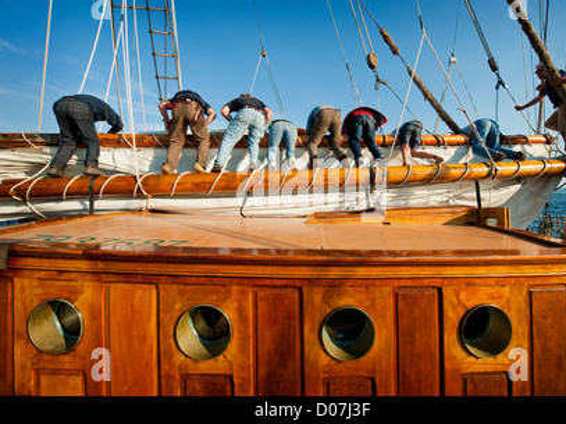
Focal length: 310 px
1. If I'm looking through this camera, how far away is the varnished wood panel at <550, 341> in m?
~1.77 meters
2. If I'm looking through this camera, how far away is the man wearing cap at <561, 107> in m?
~4.42 meters
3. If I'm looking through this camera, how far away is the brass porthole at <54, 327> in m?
~1.87 meters
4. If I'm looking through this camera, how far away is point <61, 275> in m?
~1.81 meters
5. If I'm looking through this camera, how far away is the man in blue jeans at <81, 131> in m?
~3.75 meters
